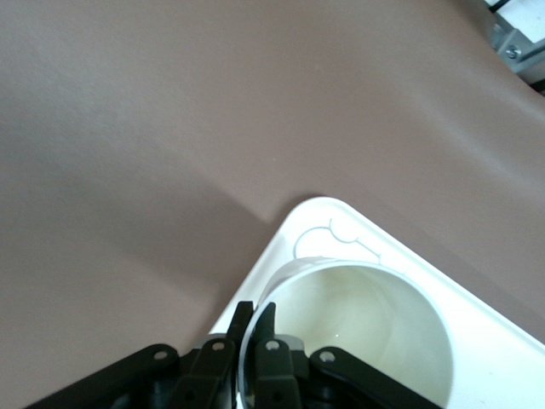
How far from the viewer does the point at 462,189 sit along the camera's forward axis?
0.904ft

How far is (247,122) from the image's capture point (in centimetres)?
25.2

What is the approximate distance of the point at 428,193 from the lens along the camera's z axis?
271 mm

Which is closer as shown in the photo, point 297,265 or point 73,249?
point 297,265

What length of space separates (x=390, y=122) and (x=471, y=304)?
0.17m

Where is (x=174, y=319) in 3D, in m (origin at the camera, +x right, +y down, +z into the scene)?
(-0.074, 0.082, 0.243)

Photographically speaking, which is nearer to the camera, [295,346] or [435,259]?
[295,346]

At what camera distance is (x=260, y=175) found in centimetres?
25.3

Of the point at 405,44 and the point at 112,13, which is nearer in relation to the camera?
the point at 112,13

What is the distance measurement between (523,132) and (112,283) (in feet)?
1.17

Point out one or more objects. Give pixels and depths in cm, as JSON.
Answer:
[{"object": "tray", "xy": [336, 213], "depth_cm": 25.5}, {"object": "cup", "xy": [374, 327], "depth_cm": 17.5}]

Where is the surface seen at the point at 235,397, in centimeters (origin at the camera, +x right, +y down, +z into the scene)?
(-1.5, 7.0, 12.1)

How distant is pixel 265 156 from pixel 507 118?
0.697ft

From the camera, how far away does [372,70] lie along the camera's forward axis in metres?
0.27

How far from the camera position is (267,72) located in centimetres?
25.5

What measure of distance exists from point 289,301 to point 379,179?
12.8 cm

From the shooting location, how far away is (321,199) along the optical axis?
25.3 cm

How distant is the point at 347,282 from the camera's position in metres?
0.19
